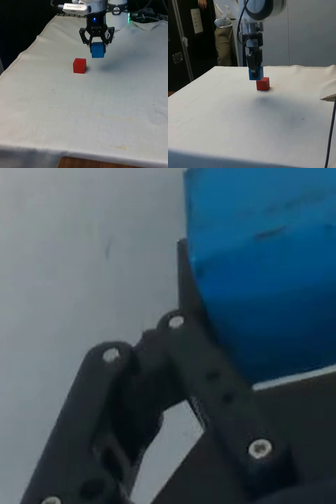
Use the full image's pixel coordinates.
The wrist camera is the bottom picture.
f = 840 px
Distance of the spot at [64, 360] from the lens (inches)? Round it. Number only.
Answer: 17
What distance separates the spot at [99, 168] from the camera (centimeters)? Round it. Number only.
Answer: 35
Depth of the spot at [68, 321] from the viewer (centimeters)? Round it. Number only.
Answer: 41
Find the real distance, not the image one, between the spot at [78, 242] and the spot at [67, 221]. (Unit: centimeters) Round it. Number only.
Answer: 1
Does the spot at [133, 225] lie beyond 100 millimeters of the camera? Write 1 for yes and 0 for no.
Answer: 1
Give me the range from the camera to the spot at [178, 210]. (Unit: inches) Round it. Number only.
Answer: 14
